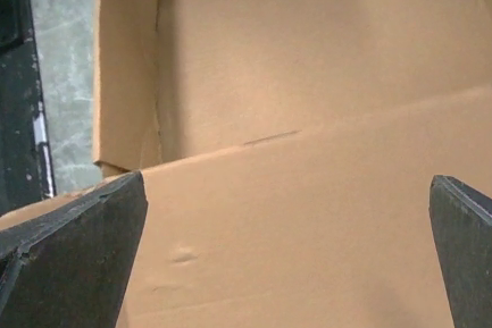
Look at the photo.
Q1. Is the gripper pointing at the cardboard near (366,5) tightly enough, meaning within 4.8 centimetres? Return JSON.
A1. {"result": false}

Q2. Question for the scene: gripper goes 10 centimetres ahead in its facing direction — is the cardboard near (366,5) still beyond it? Return JSON.
A2. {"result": true}

